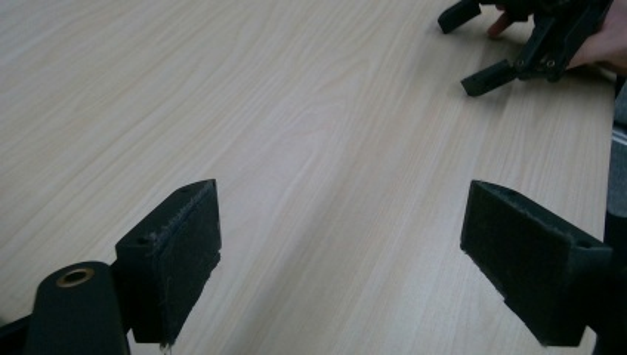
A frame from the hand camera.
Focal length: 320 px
Taking the point at x=255, y=327 as the reference, how far behind it is the point at x=185, y=102 in depth in mm?
Measured from the camera, the point at x=185, y=102 sits behind the point at x=255, y=327 by 83 millimetres.
Give me the range from the camera to the point at x=438, y=79. Give it in mm.
Relative to the camera, the point at x=438, y=79 sits at a depth of 320 millimetres.
Would you say the point at x=82, y=231 is behind the point at x=19, y=67, depth-wise, from the camera's view? (yes/no)
No.
the camera and the point at x=544, y=53 less than 470 millimetres apart? (yes/no)
Yes.
The point at x=14, y=181 — depth in mm?
In this image, the depth of the point at x=14, y=181 is roughly 233 millimetres.
How long would a straight line from the point at x=438, y=79 to the point at x=82, y=231 be in mm?
The point at x=438, y=79 and the point at x=82, y=231 are 330 millimetres apart.
